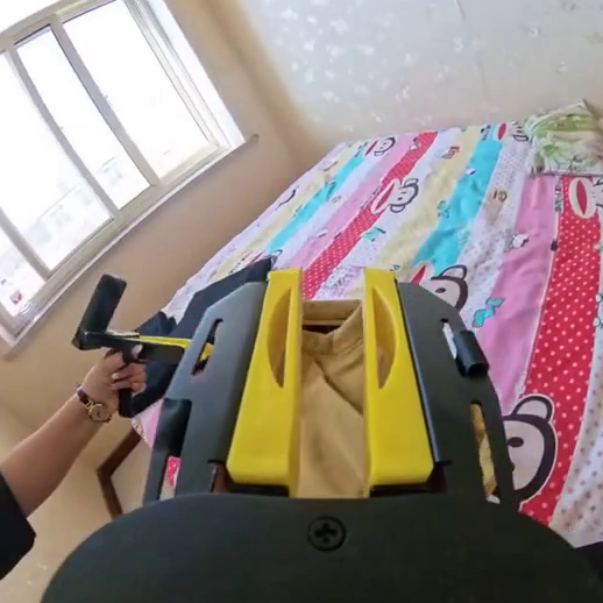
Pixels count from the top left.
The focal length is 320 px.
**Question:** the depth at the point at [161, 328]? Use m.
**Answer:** 1.10 metres

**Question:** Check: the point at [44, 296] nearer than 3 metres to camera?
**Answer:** yes

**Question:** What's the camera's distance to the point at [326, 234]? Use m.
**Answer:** 1.18 metres

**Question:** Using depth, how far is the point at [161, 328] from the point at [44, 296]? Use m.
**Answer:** 1.04 metres

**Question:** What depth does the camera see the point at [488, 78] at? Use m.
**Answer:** 1.05 metres

